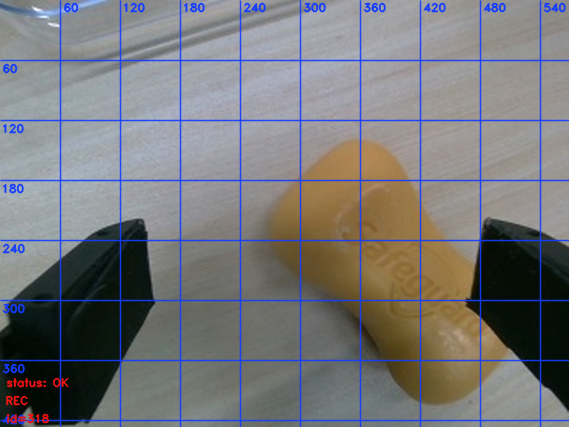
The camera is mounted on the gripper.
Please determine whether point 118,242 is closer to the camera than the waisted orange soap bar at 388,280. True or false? true
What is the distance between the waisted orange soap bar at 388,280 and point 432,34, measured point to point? 0.10 m
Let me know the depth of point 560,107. 0.17 m
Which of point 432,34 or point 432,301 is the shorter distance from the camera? point 432,301
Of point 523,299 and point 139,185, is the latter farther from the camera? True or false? true
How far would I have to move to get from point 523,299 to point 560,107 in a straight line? 0.13 m
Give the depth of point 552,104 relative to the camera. 0.17 m
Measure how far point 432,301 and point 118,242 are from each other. 0.09 m
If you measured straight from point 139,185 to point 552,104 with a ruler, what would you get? 0.17 m
